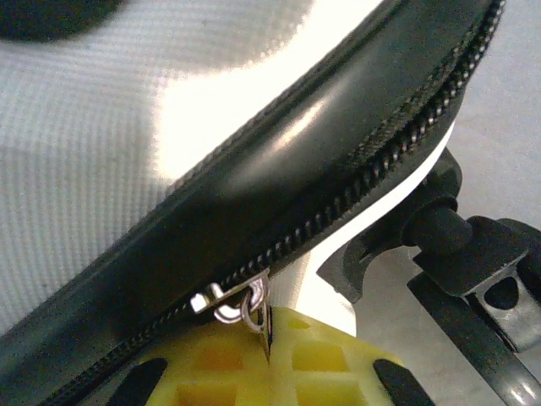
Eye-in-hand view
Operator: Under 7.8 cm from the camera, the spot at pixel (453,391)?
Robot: no
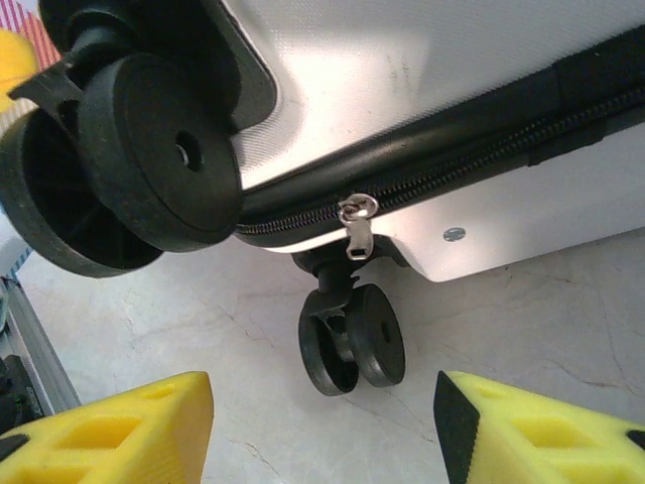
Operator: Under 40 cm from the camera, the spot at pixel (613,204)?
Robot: yes
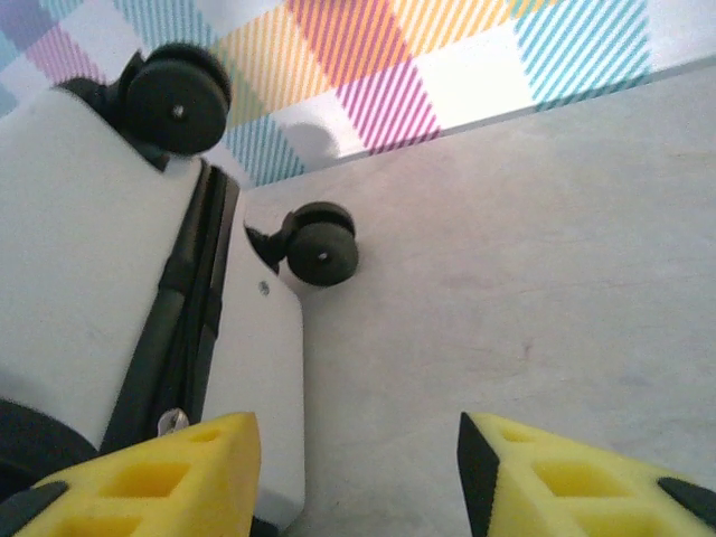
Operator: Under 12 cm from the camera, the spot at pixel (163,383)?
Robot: no
